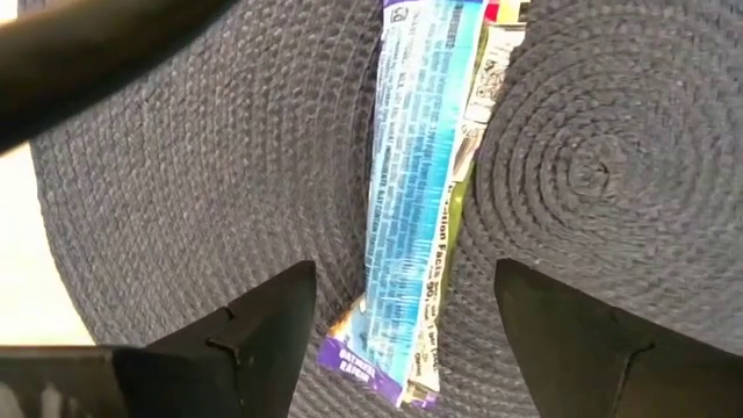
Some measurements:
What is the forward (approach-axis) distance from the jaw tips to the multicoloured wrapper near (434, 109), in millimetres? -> 7 mm
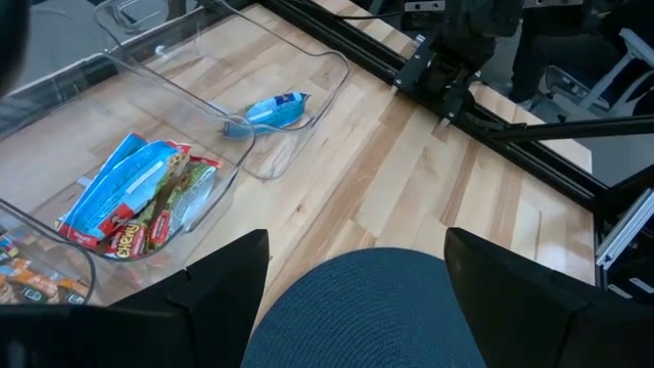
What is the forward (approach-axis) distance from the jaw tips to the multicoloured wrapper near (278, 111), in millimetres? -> 358 mm
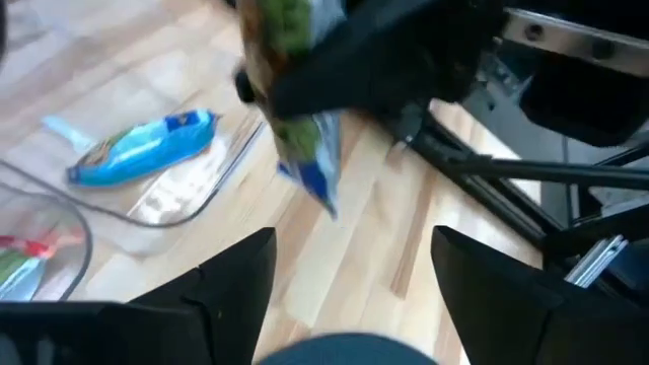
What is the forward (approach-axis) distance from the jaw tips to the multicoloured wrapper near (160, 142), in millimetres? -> 179 mm
